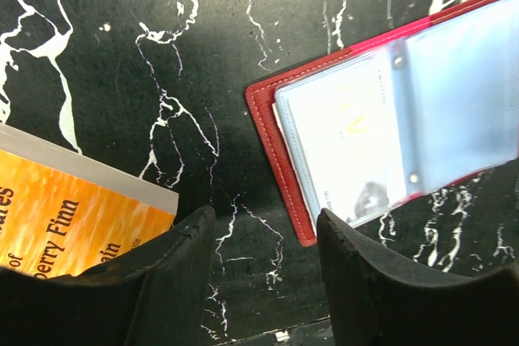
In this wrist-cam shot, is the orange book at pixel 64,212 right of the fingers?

nope

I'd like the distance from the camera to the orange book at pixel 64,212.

roughly 0.137 m

